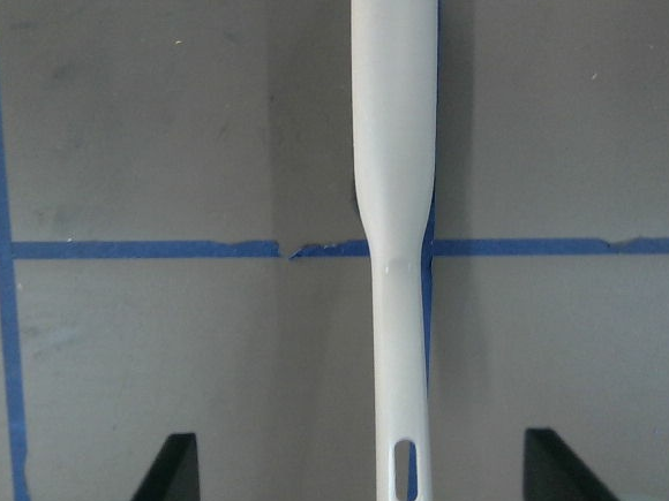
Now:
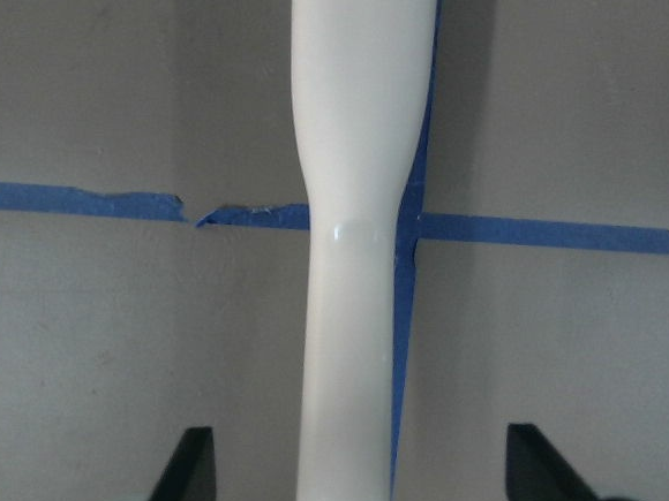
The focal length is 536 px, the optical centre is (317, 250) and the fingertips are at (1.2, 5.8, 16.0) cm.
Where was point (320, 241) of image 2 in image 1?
[376, 274]
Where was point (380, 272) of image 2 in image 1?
[412, 291]
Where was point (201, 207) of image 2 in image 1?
[291, 247]
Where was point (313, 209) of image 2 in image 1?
[371, 253]
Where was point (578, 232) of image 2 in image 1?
[538, 244]
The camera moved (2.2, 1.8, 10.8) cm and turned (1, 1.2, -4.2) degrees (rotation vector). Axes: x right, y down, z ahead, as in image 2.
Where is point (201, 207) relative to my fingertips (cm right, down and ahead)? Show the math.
Match in image 1: (291, 247)
Lens distortion: small
Corrected for the turn = (291, 247) rotated by (-1, -1.2, 4.2) degrees = (280, 254)
Shift in x = 280 - 201 = 79 px
Pixels from centre = 280 - 317 = -37 px
Depth = (focal length * move right - pixels from centre * move ahead) / shift = (536 * 2.2 - (-37) * 10.8) / 79 = (1179.2 - (-399.6)) / 79 = 1578.8 / 79 = 20.0 cm
Right of the camera = (x - centre x) * depth / focal length = (201 - 317) * 20.0 / 536 = -4.3 cm
Down from the camera = (y - centre y) * depth / focal length = (207 - 250) * 20.0 / 536 = -1.6 cm
Offset = (right, down, depth) - fingertips = (-4.3, -1.6, 20.0) - (1.2, 5.8, 16.0) = (-5.5, -7.4, 4.0) cm
Between the fingers? no
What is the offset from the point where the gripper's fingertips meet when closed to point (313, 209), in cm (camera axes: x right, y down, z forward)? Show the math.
Match in image 1: (371, 253)
Lens distortion: small
Corrected for the turn = (371, 253) rotated by (-1, -1.2, 4.2) degrees = (359, 266)
Shift in y = 266 - 209 = 57 px
Pixels from centre = 266 - 250 = 16 px
Depth = (focal length * move down - pixels from centre * move ahead) / shift = (536 * 1.8 - 16 * 10.8) / 57 = (964.8 - 172.8) / 57 = 792 / 57 = 13.9 cm
Right of the camera = (x - centre x) * depth / focal length = (313 - 317) * 13.9 / 536 = -0.1 cm
Down from the camera = (y - centre y) * depth / focal length = (209 - 250) * 13.9 / 536 = -1.1 cm
Offset = (right, down, depth) - fingertips = (-0.1, -1.1, 13.9) - (1.2, 5.8, 16.0) = (-1.3, -6.9, -2.1) cm
Between the fingers? no
